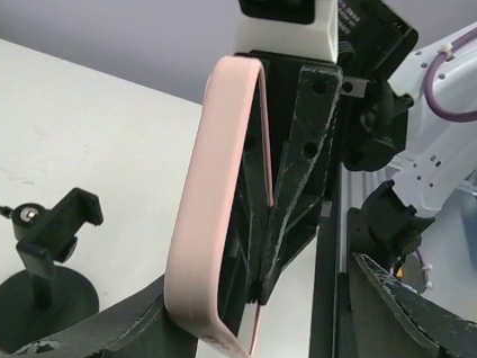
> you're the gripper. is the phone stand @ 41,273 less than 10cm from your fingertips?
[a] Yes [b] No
b
